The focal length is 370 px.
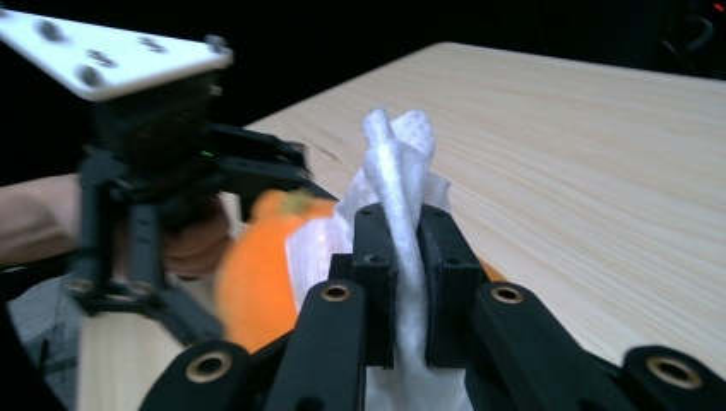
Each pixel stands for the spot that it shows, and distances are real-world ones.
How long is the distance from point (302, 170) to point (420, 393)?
0.16 m

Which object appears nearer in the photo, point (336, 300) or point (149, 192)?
point (336, 300)

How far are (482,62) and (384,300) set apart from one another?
1.808 ft

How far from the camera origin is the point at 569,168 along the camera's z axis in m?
0.31

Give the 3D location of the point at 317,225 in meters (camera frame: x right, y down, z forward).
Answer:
(-0.014, 0.006, 0.119)

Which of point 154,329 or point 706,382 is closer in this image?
point 706,382

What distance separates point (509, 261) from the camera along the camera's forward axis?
0.819 ft

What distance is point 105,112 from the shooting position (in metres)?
0.15

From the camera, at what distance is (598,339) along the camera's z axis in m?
0.20

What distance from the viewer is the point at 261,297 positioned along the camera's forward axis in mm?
121

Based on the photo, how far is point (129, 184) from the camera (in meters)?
0.17

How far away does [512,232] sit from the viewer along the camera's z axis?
26.9cm

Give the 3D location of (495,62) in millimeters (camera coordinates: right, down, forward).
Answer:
(191, -205, 533)

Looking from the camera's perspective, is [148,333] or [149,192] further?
[148,333]

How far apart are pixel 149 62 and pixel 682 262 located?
0.983 feet

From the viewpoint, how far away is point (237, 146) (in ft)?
0.71

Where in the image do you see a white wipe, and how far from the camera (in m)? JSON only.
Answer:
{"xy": [401, 161], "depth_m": 0.112}

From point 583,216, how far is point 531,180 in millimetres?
54
